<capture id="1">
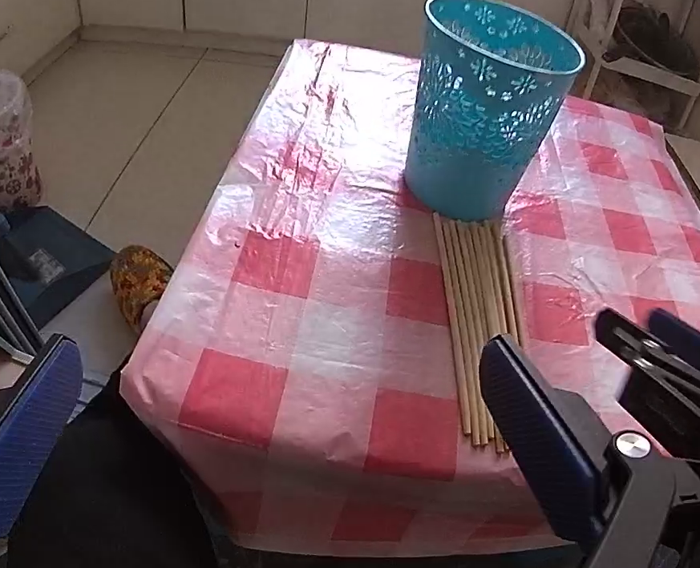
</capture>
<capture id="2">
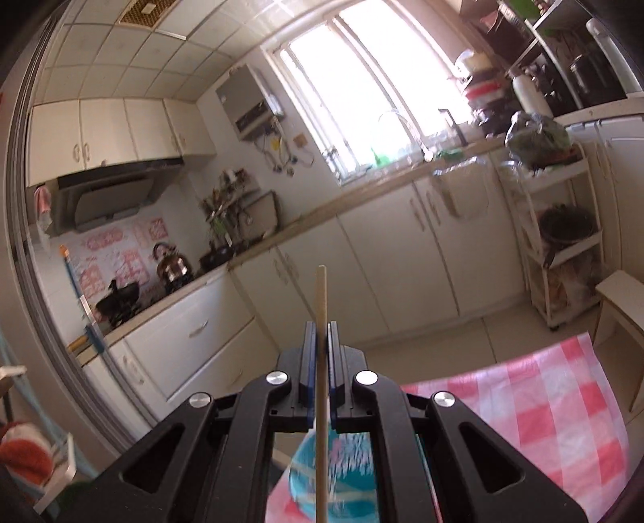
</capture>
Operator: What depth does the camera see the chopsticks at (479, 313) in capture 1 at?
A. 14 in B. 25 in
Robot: A
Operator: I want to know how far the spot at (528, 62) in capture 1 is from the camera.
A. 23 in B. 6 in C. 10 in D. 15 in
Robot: D
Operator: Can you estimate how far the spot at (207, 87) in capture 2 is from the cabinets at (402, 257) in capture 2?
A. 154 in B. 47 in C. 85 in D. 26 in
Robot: C
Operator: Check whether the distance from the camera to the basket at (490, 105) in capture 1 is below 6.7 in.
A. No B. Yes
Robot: A
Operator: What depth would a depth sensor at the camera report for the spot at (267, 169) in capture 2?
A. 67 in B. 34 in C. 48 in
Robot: A
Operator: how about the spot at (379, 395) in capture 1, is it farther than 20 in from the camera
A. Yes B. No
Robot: B
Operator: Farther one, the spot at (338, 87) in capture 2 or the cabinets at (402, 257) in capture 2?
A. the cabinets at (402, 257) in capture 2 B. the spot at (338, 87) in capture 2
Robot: B
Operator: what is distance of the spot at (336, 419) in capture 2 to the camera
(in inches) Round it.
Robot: 3 in
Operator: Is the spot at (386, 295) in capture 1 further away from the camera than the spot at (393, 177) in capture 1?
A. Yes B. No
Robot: B
